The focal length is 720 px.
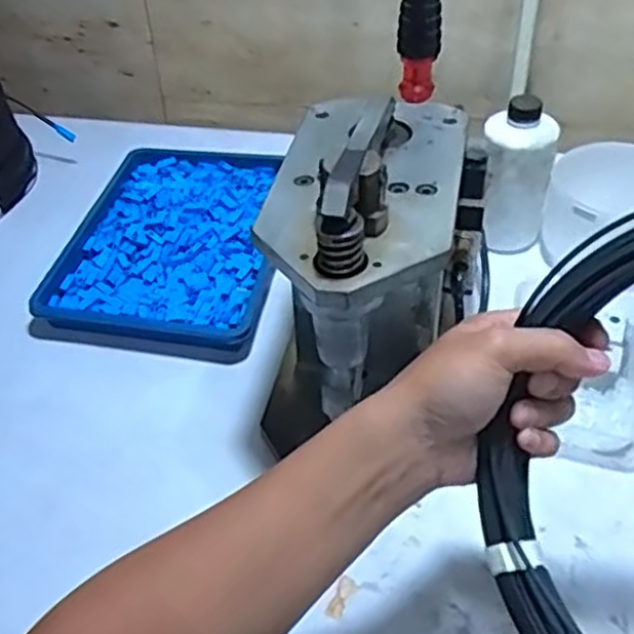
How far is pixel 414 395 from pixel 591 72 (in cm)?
73.6

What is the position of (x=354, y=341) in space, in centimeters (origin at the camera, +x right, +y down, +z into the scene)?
(2.4, 1.6, 49.1)

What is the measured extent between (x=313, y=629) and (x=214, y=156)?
600 millimetres

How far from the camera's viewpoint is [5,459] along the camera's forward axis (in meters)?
0.618

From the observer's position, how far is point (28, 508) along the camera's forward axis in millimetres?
595

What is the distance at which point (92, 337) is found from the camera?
2.381 feet

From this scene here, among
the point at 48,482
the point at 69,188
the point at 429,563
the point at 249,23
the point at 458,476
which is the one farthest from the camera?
the point at 249,23

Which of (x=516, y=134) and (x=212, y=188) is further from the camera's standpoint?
(x=212, y=188)

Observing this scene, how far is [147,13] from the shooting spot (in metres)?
1.014

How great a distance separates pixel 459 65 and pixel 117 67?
1.711ft

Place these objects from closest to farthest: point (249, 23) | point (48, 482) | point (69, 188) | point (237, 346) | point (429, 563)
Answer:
point (429, 563)
point (48, 482)
point (237, 346)
point (69, 188)
point (249, 23)

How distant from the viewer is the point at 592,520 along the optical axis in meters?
0.580

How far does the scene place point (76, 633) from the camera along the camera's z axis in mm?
370

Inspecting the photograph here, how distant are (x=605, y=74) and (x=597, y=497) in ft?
1.972

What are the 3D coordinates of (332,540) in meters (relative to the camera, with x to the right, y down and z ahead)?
(0.007, 0.118, 0.392)

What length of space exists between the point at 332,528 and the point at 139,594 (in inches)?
4.25

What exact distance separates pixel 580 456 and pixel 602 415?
0.048 meters

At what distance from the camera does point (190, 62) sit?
42.76 inches

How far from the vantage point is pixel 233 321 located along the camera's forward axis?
71.3 centimetres

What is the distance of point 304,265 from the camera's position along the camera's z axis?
0.472m

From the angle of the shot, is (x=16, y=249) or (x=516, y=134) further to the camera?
(x=16, y=249)

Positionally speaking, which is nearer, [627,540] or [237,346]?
[627,540]

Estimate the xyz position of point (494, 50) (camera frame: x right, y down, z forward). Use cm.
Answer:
(23.4, -35.5, 97.9)
